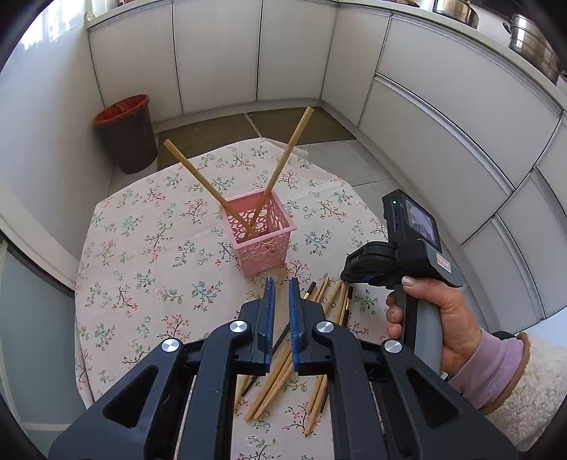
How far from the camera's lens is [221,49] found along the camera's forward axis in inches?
28.08

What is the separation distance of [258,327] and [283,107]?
132.6 centimetres

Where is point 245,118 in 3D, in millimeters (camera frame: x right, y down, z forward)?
(-206, -618, 1070)

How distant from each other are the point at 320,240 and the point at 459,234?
62.5 centimetres

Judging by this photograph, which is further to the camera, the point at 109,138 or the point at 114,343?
the point at 109,138

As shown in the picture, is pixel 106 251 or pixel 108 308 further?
pixel 106 251

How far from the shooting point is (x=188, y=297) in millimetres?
295

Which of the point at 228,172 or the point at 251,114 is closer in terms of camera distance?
the point at 228,172

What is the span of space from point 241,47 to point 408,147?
2.875 ft

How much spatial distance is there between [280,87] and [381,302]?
3.811 ft

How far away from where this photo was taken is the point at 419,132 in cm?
64.4

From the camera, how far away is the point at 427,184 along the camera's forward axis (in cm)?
69.9

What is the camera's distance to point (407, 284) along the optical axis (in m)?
0.162

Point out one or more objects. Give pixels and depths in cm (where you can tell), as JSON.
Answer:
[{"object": "floral tablecloth", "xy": [149, 247], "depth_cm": 33.1}, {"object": "pink perforated basket", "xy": [262, 243], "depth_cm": 26.3}, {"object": "red liner", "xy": [124, 109]}]

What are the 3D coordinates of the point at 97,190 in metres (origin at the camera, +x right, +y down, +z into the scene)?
(-0.731, -0.161, 0.617)

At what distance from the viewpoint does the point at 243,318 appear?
87 millimetres

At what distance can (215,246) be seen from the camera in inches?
13.70

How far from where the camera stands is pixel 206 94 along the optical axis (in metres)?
0.897
